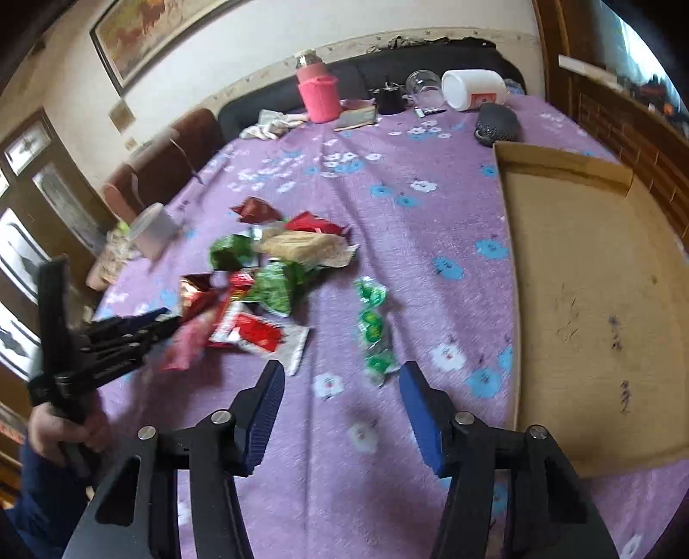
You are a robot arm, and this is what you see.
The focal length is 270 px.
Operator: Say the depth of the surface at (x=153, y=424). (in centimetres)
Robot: 18.0
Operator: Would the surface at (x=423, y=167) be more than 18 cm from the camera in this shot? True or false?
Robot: True.
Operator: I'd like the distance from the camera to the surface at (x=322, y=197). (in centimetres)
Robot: 29.1
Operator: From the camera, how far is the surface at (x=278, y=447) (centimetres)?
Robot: 14.7
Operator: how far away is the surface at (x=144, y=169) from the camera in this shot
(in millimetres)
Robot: 1016
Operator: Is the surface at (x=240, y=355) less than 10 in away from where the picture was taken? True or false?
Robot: True.
